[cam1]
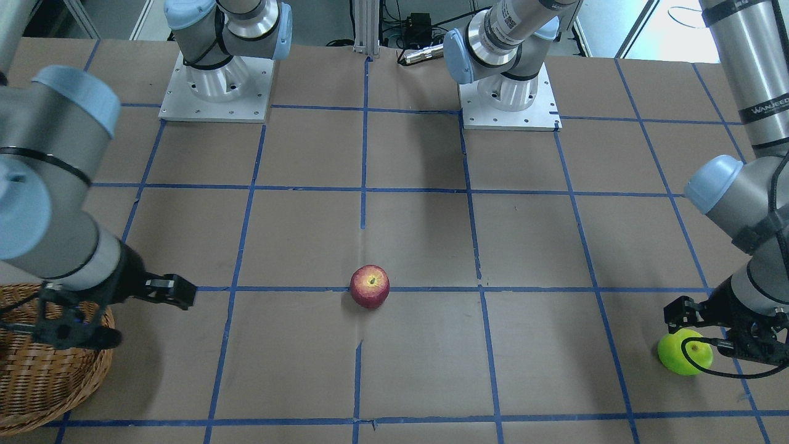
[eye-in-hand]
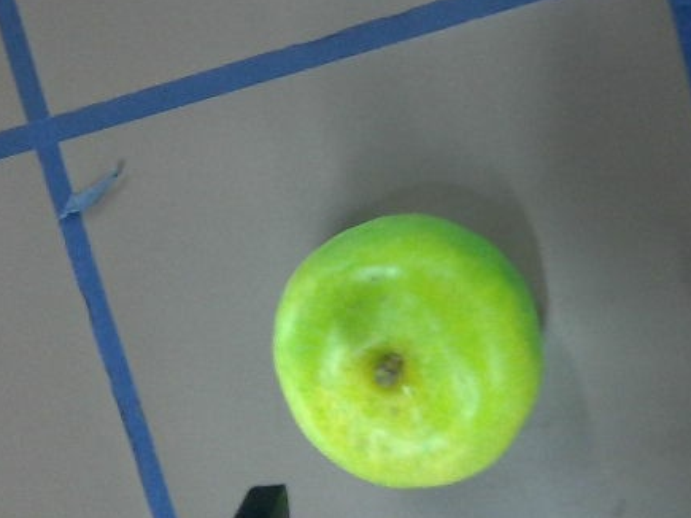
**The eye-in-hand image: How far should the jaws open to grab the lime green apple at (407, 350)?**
About 83 millimeters.

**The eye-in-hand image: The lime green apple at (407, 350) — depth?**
About 214 millimeters.

